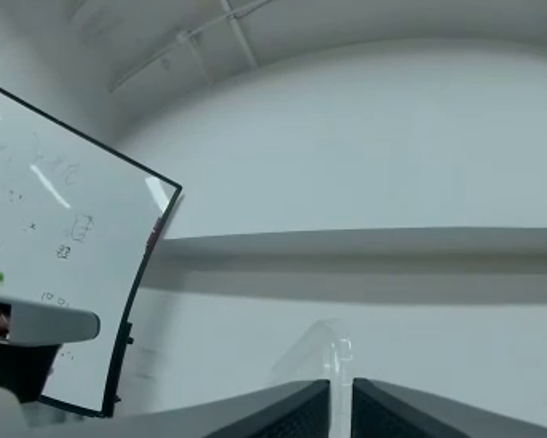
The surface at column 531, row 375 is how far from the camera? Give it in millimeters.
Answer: 280 mm
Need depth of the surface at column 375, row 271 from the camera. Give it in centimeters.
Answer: 64.5 cm
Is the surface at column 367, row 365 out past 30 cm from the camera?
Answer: yes
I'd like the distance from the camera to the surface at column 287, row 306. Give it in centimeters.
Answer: 70.9 cm
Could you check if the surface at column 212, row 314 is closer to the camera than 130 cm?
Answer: yes
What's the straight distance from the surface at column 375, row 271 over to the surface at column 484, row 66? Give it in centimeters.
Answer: 120.2 cm
